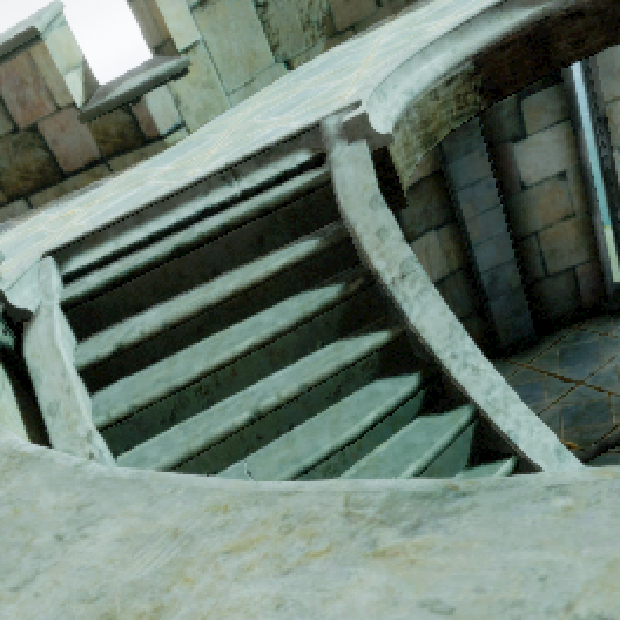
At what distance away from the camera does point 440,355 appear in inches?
184

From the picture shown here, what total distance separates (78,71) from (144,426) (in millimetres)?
4680

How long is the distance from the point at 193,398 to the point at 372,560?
354 centimetres

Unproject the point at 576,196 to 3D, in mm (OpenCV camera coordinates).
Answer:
(3211, -1273, 9964)

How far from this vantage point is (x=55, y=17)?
785 cm

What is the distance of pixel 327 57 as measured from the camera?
27.6 feet

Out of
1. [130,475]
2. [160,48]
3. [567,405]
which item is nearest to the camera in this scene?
[130,475]

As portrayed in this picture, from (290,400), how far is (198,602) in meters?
3.21

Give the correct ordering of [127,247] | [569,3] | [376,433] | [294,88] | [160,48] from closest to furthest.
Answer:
[376,433] → [127,247] → [569,3] → [294,88] → [160,48]

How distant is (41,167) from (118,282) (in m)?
3.66

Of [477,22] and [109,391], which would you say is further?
[477,22]

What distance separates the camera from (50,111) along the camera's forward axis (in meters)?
7.90

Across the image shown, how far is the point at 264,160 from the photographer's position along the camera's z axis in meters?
5.35

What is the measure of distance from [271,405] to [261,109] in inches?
146

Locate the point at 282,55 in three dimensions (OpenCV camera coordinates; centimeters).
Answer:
(-33, -259, 867)

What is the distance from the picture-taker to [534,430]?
4595 mm

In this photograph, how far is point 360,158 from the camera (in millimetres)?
5091

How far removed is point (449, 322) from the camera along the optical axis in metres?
4.77

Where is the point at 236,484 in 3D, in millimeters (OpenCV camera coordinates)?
(-178, 418, 1727)

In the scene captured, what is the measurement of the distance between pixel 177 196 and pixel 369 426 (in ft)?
7.01

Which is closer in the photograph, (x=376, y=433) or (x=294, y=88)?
(x=376, y=433)

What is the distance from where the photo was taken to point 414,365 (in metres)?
4.80

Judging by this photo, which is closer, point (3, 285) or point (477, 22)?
point (3, 285)
